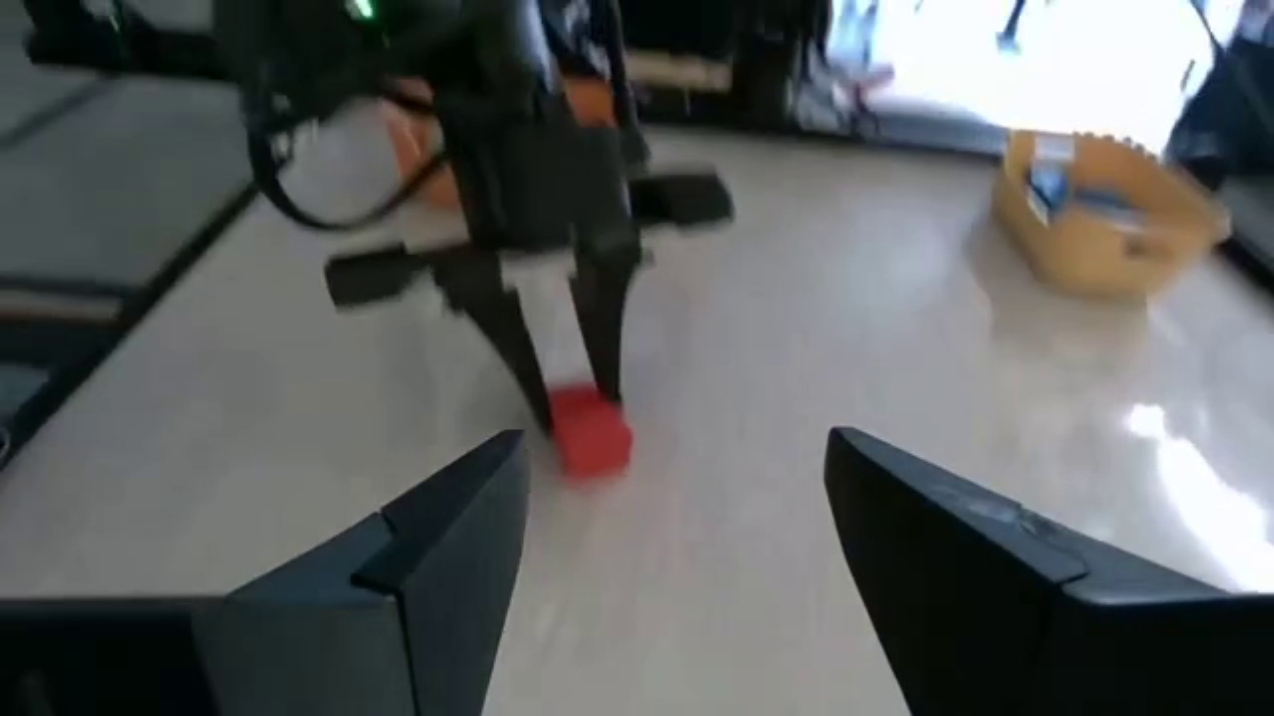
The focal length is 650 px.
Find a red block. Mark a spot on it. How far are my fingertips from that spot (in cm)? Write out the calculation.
Where the fingertips would meet: pixel (694, 462), depth: about 10.9 cm
Red block: pixel (590, 428), depth: about 28.6 cm
Ahead = object depth - fingertip depth = 28.6 - 10.9 = 17.7 cm
Right of the fingertips: about -2.9 cm
Down from the fingertips: about 1.5 cm
Total distance = sqrt(ahead^2 + right^2 + down^2) = sqrt(17.7^2 + (-2.9)^2 + 1.5^2) = 18.0 cm
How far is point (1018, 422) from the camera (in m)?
0.346
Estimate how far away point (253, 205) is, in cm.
43.3
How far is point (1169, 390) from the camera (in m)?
0.375
